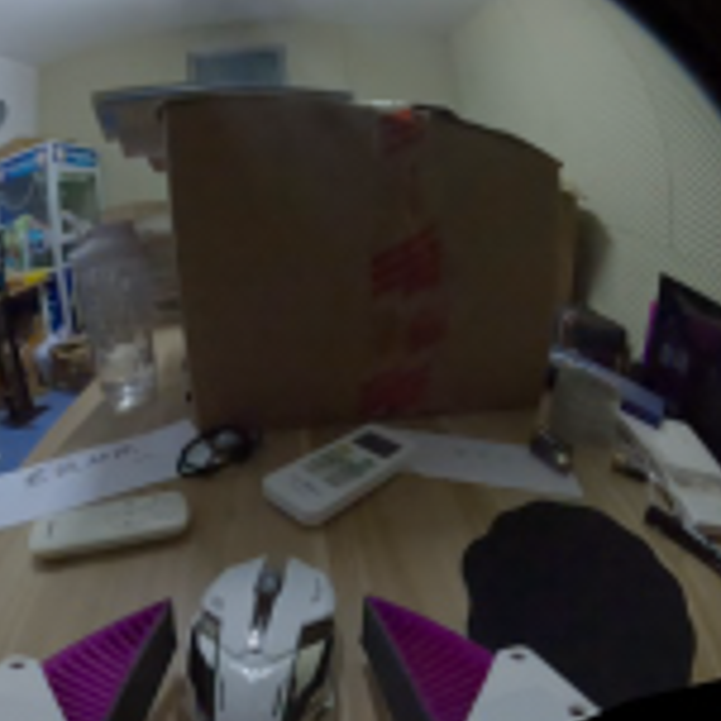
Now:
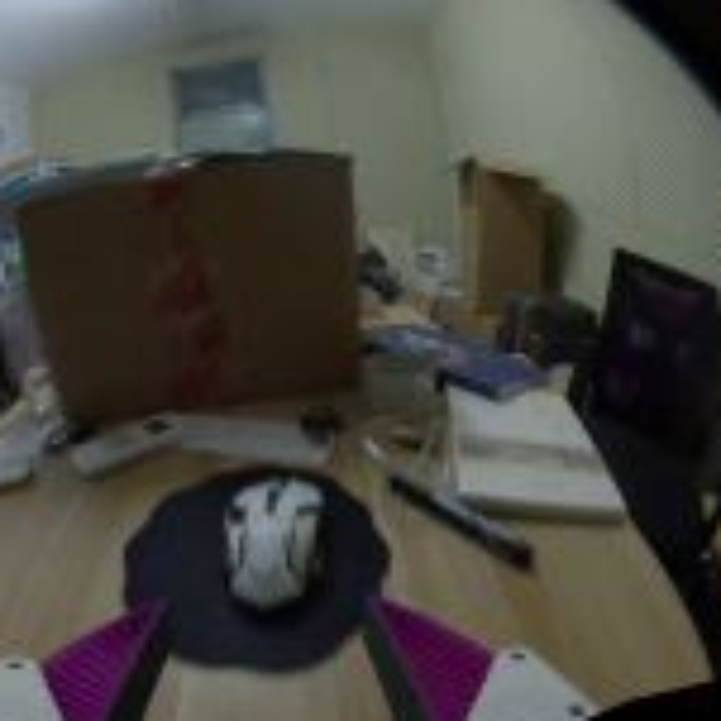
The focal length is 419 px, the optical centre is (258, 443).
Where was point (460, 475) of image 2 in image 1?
[687, 505]
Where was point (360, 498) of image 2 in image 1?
[634, 532]
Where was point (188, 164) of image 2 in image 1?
[419, 111]
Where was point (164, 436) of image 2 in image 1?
[396, 460]
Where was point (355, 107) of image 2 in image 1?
hidden
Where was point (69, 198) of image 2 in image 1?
[264, 103]
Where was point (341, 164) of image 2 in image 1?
[557, 167]
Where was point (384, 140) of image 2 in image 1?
hidden
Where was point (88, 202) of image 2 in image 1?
[294, 116]
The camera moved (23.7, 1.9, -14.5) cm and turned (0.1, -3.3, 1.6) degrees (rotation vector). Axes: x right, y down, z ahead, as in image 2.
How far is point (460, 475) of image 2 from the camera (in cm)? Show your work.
In image 1: (687, 505)
Lens distortion: too large to triangulate
Estimated depth ≈ 33.3 cm
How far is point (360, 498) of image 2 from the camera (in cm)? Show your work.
In image 1: (634, 532)
Lens distortion: too large to triangulate
Estimated depth ≈ 34.9 cm
